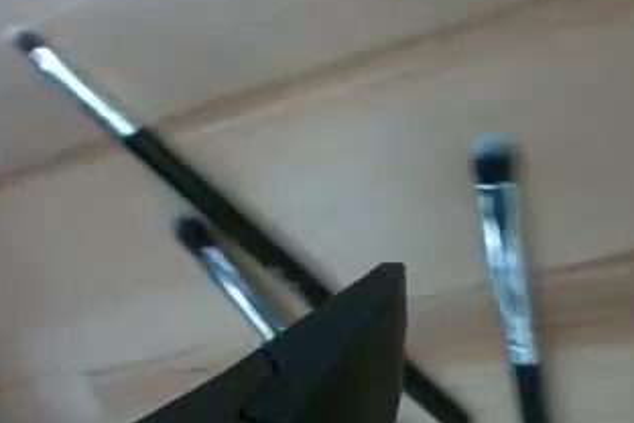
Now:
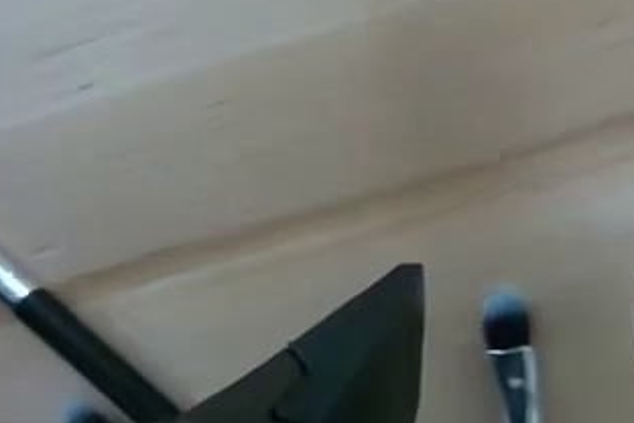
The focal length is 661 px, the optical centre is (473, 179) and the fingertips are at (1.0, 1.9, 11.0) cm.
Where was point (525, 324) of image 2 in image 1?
[511, 164]
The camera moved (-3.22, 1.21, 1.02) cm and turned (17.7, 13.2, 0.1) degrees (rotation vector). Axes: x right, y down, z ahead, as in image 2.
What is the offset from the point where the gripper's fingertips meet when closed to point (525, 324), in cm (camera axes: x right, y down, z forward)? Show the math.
Same point in image 1: (511, 164)
Lens distortion: small
Without the rotation = (511, 164) rotated by (-17.7, -13.2, -0.1) degrees = (355, 376)
Parallax in x = 355 - 525 = -170 px
Pixels from centre = 355 - 473 = -118 px
Depth = (focal length × move right - pixels from centre × move ahead) / parallax = (661 × (-3.22) - (-118) × 1.02) / (-170) = (-2128.42 - (-120.36)) / (-170) = -2008.06 / (-170) = 11.8 cm
Right of the camera = (x - centre x) × depth / focal length = (525 - 473) × 11.8 / 661 = 0.9 cm
Down from the camera = (y - centre y) × depth / focal length = (324 - 179) × 11.8 / 661 = 2.6 cm
From the fingertips = (right, down, depth) - fingertips = (0.9, 2.6, 11.8) - (1.0, 1.9, 11.0) = (-0.1, 0.7, 0.8) cm
Between the fingers? maybe
